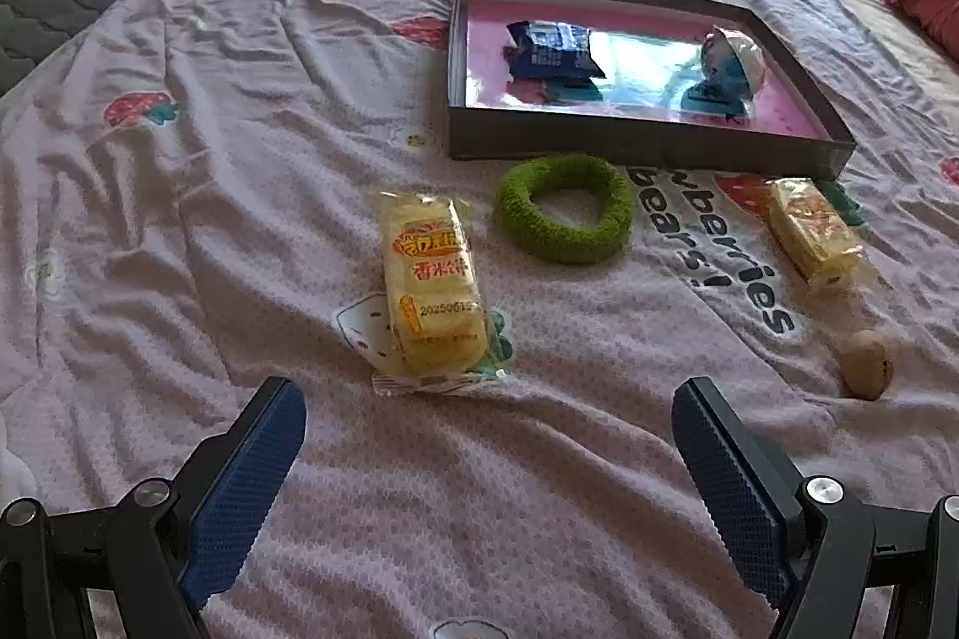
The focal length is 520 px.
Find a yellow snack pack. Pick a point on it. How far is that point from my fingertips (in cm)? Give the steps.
Where the fingertips would meet: at (492, 377), depth ≈ 13.1 cm
Yellow snack pack: at (438, 316), depth ≈ 20.2 cm
Ahead = object depth − fingertip depth = 20.2 − 13.1 = 7.1 cm
Right of the fingertips ≈ -2.1 cm
Down from the fingertips ≈ -0.6 cm
Distance = √(ahead² + right² + down²) = √(7.1² + (-2.1)² + (-0.6)²) = 7.4 cm
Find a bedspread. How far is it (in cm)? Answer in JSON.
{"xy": [152, 231], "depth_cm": 24.8}
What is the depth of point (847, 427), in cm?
19.1
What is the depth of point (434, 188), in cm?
28.7
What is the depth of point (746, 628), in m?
0.14
